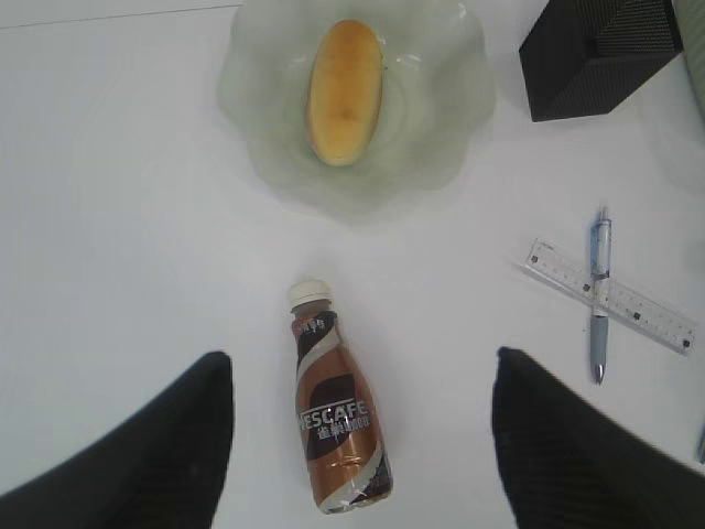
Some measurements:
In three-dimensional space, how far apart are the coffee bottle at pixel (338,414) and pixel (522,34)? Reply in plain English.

Estimated: 376 mm.

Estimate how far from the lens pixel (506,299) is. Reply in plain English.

It's roughly 459 mm from the lens.

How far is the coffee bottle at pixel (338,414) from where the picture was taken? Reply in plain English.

Somewhere near 380 mm.

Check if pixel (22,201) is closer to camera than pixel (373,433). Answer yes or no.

No

